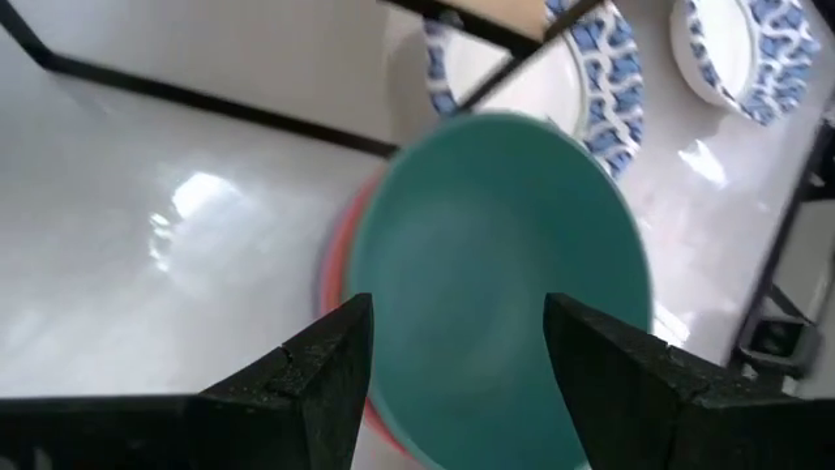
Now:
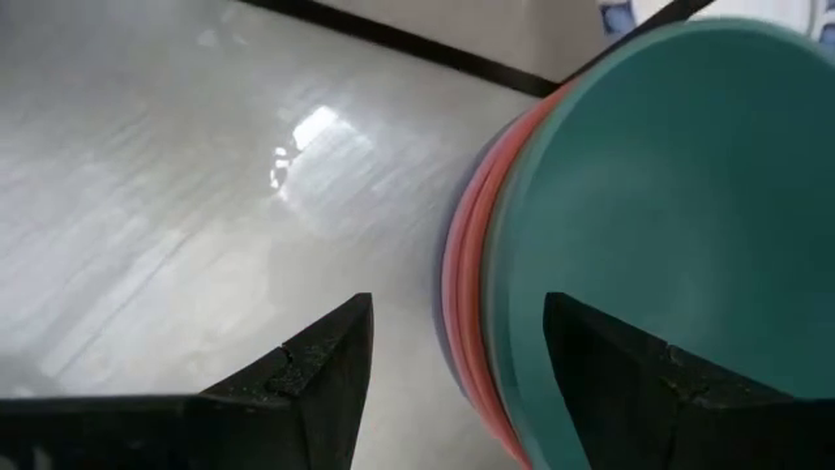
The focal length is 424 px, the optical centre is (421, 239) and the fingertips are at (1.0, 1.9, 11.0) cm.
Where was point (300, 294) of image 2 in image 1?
[197, 351]
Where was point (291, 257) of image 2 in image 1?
[182, 316]
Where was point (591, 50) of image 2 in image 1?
[431, 121]
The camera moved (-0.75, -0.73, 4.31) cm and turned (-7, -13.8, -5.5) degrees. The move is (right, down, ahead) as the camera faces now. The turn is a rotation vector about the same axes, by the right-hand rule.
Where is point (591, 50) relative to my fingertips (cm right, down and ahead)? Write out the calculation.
Match in image 1: (431, 121)
Lens distortion: small
With the camera's turn undone = (431, 121) rotated by (7, 13.8, 5.5) degrees = (554, 64)
Parallax in x = 554 - 591 = -37 px
Pixels from centre = 554 - 421 = 133 px
Depth = (focal length · move right - pixels from centre · move ahead) / parallax = (424 · (-0.75) - 133 · 4.31) / (-37) = (-318 - 573.23) / (-37) = -891.23 / (-37) = 24.1 cm
Right of the camera ≈ 9.8 cm
Down from the camera ≈ -10.9 cm
Offset = (right, down, depth) - fingertips = (9.8, -10.9, 24.1) - (1.0, 1.9, 11.0) = (8.8, -12.8, 13.1) cm
If I closed now, would that point be between the fingertips? no
